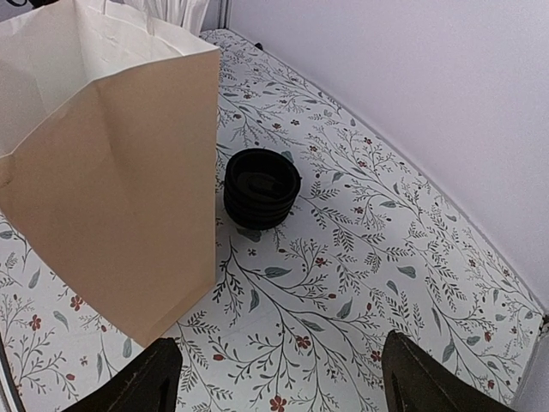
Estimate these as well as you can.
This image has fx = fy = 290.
What distance is the surface at (78, 184) from the camera at? Use centimeters.

10.3

Determine whether the surface at (152, 166) is located at a distance greater than 6 centimetres from the camera. Answer yes or no.

Yes

Depth-wise, the surface at (495, 73) or the surface at (370, 386): which comes first?

surface at (370, 386)

Depth of the surface at (375, 181) from the viewer? Use centimeters.

47.3

Which is the far one, the surface at (383, 317) or the surface at (148, 257)?

surface at (383, 317)

How long would a straight line from the surface at (370, 386) to the surface at (383, 317) be? Use centimeters.

9.0

